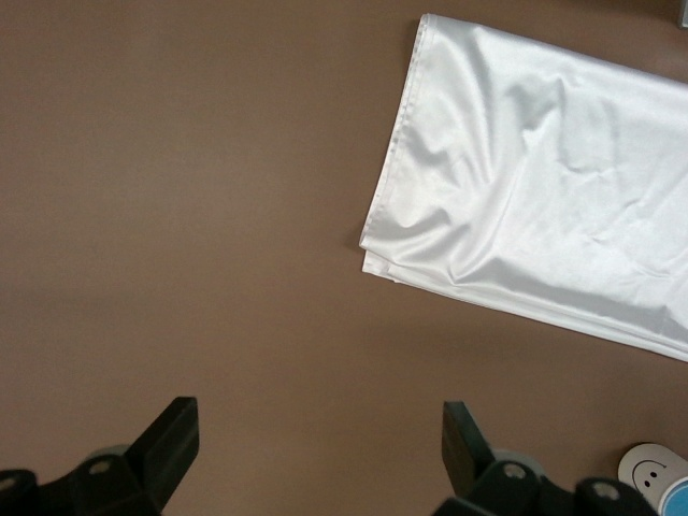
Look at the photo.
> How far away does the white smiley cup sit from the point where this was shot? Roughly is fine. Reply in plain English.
Approximately 54 centimeters.
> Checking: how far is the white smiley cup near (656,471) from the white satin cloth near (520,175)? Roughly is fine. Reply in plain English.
43 centimeters or so.
